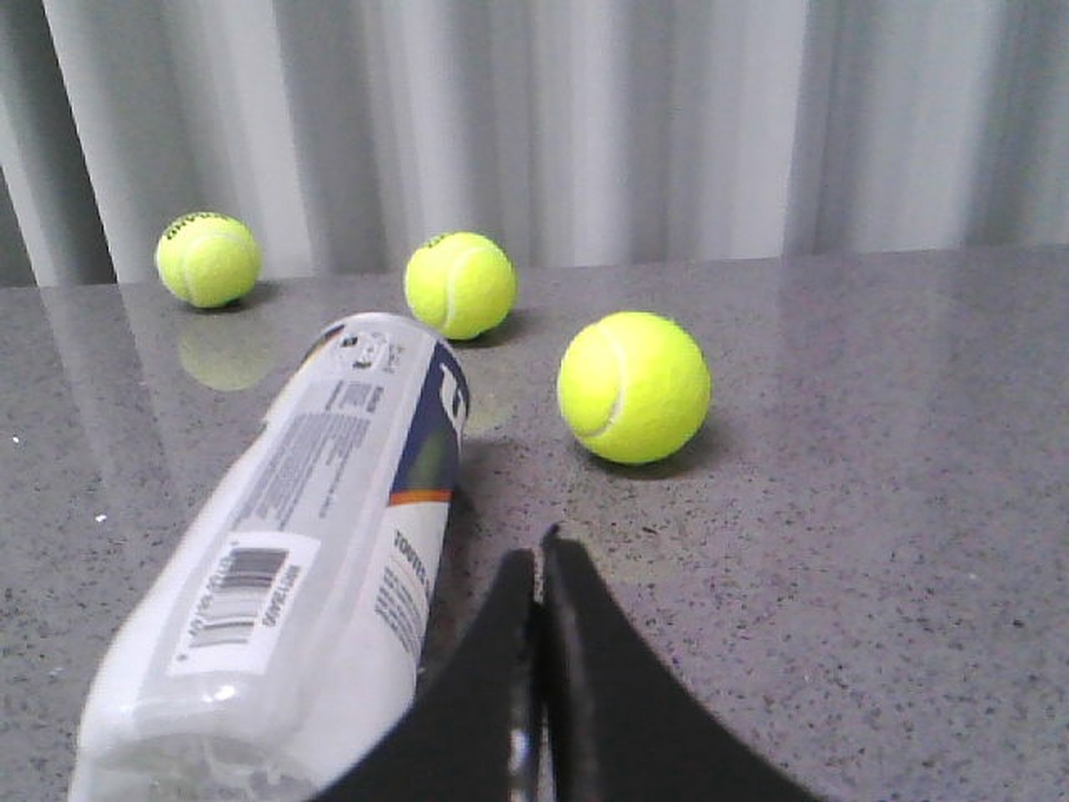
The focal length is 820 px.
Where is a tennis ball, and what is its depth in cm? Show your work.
Pixel: (632, 380)
Endpoints: (600, 321), (668, 456)
Span in the image = √((668 - 600)² + (456 - 321)²) = 151 px
Actual span ≈ 6.4 cm
Distance = focal length · actual span / span in the image = 820 · 6.4 / 151 = 34.8 cm
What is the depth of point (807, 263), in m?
0.64
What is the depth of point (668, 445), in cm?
34.8
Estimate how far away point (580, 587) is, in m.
0.10
